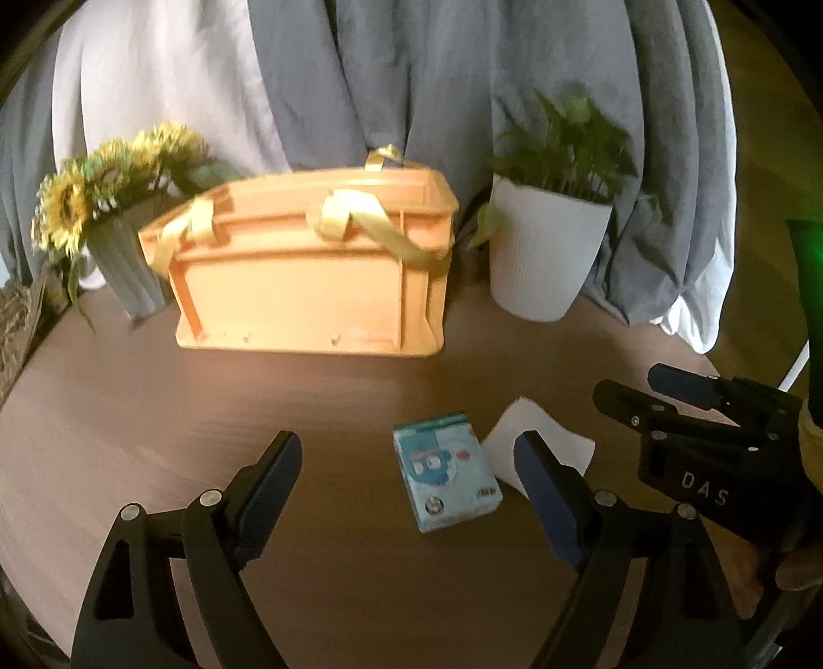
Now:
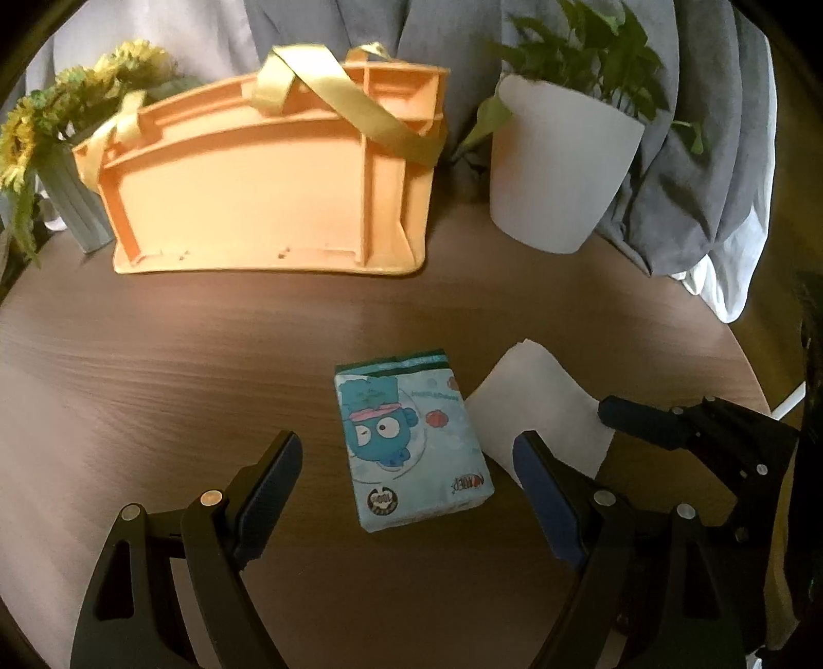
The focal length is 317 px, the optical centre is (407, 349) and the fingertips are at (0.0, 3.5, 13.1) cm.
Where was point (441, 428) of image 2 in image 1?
[466, 461]
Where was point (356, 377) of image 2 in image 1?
[408, 432]
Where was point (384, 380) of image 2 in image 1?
[427, 433]
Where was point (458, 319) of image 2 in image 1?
[471, 386]
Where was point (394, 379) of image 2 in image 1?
[433, 432]
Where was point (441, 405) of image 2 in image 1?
[465, 446]
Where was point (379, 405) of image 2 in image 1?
[426, 449]
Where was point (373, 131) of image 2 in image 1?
[407, 258]
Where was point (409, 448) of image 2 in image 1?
[448, 473]
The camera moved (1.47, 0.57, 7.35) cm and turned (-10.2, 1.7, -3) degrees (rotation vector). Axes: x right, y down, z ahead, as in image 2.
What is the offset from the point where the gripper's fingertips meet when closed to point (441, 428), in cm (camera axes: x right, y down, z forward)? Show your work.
In image 1: (466, 461)
Lens distortion: too large to triangulate
Depth ≈ 12.2 cm
Right of the camera = (x - centre x) · depth / focal length = (441 - 407) · 12.2 / 317 = 1.3 cm
Down from the camera = (y - centre y) · depth / focal length = (428 - 349) · 12.2 / 317 = 3.0 cm
From the fingertips = (right, down, depth) - fingertips = (1.3, 3.0, 12.2) - (0.0, 3.5, 13.1) = (1.3, -0.5, -0.9) cm
Would the fingertips close on that exact spot? yes
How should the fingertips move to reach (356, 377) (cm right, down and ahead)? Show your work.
In image 1: (408, 432)
Lens distortion: small
Corrected for the turn = (408, 432) rotated by (10.2, -1.7, 3) degrees = (396, 374)
Shift in x = 396 - 356 = 40 px
Pixels from centre = 396 - 407 = -11 px
Depth = (focal length · move right - pixels from centre · move ahead) / shift = (317 · 1.47 - (-11) · 7.35) / 40 = (465.99 - (-80.85)) / 40 = 546.84 / 40 = 13.7 cm
Right of the camera = (x - centre x) · depth / focal length = (356 - 407) · 13.7 / 317 = -2.2 cm
Down from the camera = (y - centre y) · depth / focal length = (377 - 349) · 13.7 / 317 = 1.2 cm
From the fingertips = (right, down, depth) - fingertips = (-2.2, 1.2, 13.7) - (0.0, 3.5, 13.1) = (-2.2, -2.3, 0.6) cm
Would the fingertips close on that exact spot? no
